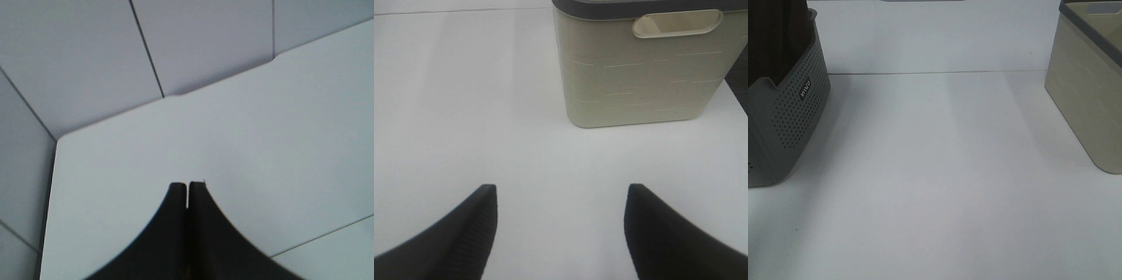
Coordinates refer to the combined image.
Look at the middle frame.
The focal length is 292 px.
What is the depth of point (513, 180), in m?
0.411
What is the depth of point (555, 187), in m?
0.404
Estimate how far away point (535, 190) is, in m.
0.402
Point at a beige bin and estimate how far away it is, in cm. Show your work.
Pixel: (636, 76)
Endpoints: (559, 64), (733, 64)
Apparent size = 733 − 559 = 174 px
Actual size ≈ 22.0 cm
Depth = focal length × actual size ÷ apparent size = 292 × 22.0 ÷ 174 = 36.9 cm
